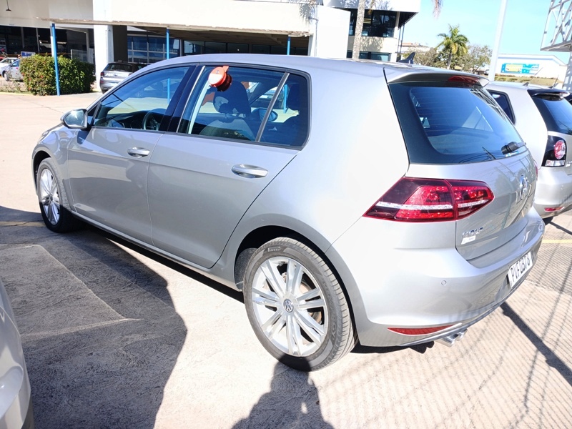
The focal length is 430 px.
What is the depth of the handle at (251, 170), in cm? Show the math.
Edge pixels: (231, 168), (267, 174)
Real size ≈ 16.1 cm
Apparent size = √((267 − 231)² + (174 − 168)²) = 36 px
Depth = focal length × real size / apparent size = 430 × 16.1 / 36 = 192.3 cm
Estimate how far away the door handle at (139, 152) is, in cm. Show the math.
Edge pixels: (127, 151), (149, 153)
Real size ≈ 12.9 cm
Apparent size = √((149 − 127)² + (153 − 151)²) = 22 px
Depth = focal length × real size / apparent size = 430 × 12.9 / 22 = 252.1 cm
